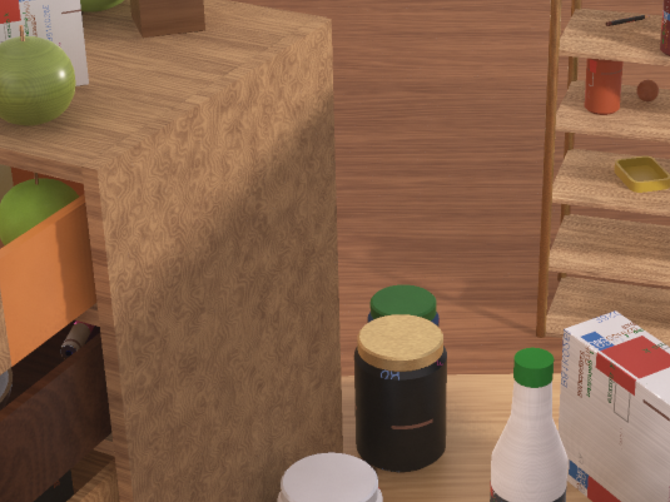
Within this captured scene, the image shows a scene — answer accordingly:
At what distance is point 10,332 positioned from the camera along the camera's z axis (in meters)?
0.965

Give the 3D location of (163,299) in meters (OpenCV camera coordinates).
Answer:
(-0.120, 0.034, 1.077)

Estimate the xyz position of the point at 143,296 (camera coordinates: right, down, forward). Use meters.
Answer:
(-0.131, 0.031, 1.054)

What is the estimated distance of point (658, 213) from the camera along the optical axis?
2883mm

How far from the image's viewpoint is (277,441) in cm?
128.3

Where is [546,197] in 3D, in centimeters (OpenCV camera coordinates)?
(40.6, -10.3, 293.0)

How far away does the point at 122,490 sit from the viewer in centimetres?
110.0

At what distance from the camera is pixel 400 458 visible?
140.0cm

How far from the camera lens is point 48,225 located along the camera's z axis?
97.8 cm

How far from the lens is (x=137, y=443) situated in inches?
42.79

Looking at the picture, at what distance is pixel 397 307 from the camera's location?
146.1 centimetres

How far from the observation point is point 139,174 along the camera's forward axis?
1.018 m

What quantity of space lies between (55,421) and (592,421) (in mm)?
511
